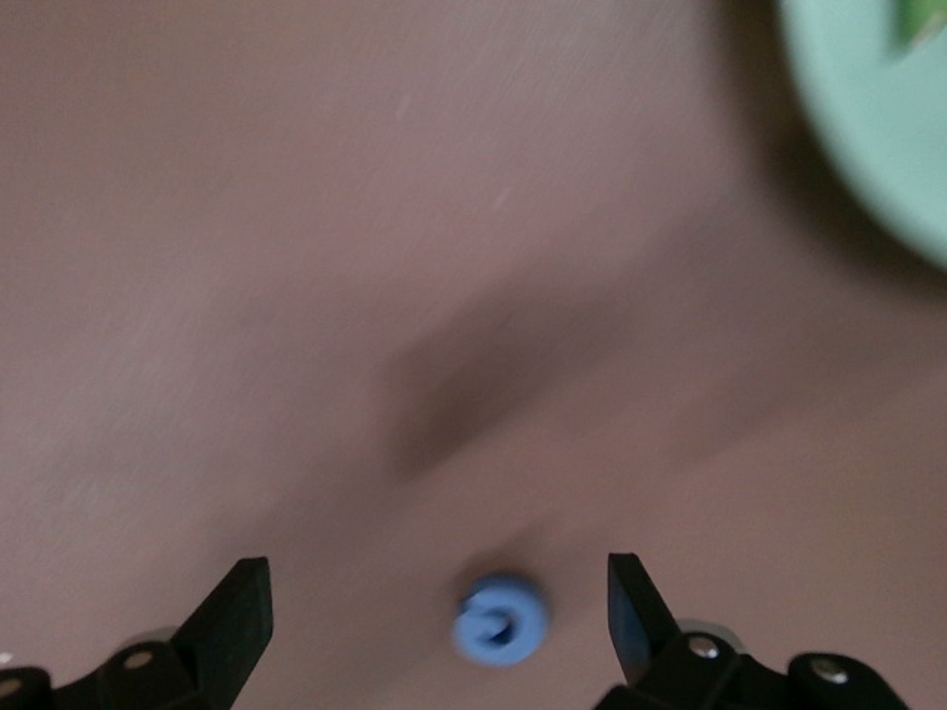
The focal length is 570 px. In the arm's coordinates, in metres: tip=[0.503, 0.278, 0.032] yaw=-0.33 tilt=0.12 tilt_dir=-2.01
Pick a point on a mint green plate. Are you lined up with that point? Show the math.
Mint green plate: at (873, 92)
Going straight down, the gripper lands at: (446, 502)
Gap right in the image ≈ 0.125 m
Gap up in the image ≈ 0.131 m
Image right, in the arm's axes = (cos(yaw), sin(yaw)) = (cos(-0.33), sin(-0.33)) = (0.946, -0.324)
Image up, in the arm's axes = (-sin(yaw), cos(yaw)) = (0.324, 0.946)
Move = gap right × image right + gap up × image up = 0.125 × (0.946, -0.324) + 0.131 × (0.324, 0.946) = (0.161, 0.083) m
Target = tip + move = (0.503, 0.278) + (0.161, 0.083) = (0.664, 0.361) m
Distance to move = √(0.161² + 0.083²) = 0.181 m
Lined up (within 0.02 m)? 0.181 ≥ 0.02, so no
